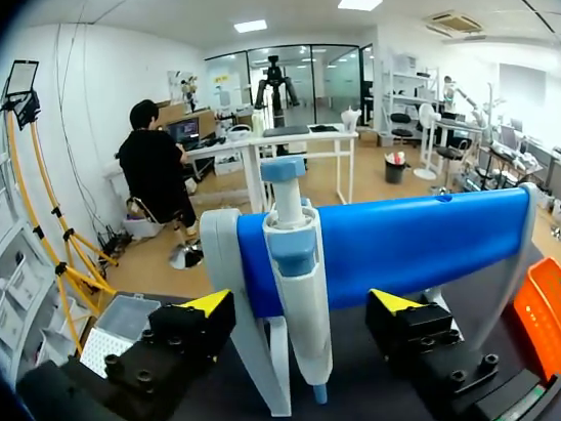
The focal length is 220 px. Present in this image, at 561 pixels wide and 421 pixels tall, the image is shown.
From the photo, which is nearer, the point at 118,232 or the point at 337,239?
the point at 337,239

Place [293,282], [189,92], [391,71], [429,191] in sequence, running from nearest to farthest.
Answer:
[293,282], [429,191], [391,71], [189,92]

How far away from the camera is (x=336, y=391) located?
0.215m

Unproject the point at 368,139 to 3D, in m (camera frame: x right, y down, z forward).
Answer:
(1.579, -1.302, 3.597)

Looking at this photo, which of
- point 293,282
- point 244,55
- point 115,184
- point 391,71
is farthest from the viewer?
point 244,55

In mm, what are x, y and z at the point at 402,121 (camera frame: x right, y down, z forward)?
(1684, -1264, 2509)

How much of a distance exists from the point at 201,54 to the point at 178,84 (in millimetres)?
1650

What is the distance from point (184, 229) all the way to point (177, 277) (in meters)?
0.515

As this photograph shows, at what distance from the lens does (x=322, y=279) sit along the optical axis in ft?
0.273

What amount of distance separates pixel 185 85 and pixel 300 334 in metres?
4.828

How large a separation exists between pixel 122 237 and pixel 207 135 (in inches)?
75.09

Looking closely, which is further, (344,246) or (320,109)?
(320,109)

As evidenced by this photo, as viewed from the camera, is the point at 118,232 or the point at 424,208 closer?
the point at 424,208

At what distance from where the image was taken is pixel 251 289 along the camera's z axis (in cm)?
12.4

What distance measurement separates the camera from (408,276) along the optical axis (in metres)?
0.123

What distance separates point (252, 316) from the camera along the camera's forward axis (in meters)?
0.127

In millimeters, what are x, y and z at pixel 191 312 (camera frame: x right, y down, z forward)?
(-38, 43, 79)

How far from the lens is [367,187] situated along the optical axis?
2.290 metres

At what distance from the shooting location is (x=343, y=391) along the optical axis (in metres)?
0.212

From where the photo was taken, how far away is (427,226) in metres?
0.113

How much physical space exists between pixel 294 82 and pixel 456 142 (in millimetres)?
4334

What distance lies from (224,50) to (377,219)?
238.12 inches

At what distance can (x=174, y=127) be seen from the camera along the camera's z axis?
5.677 feet
